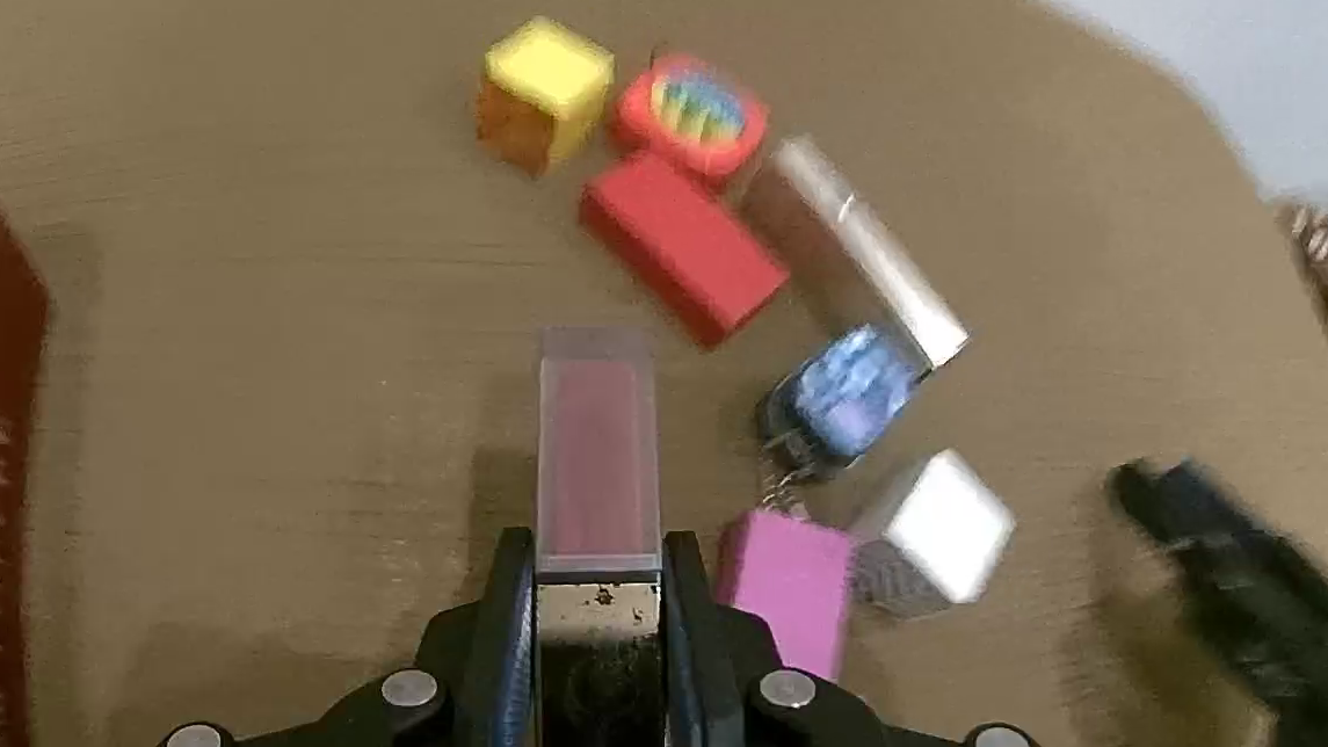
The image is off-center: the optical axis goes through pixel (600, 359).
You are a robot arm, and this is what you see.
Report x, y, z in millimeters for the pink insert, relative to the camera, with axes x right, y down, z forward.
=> (-1, 16, 119)
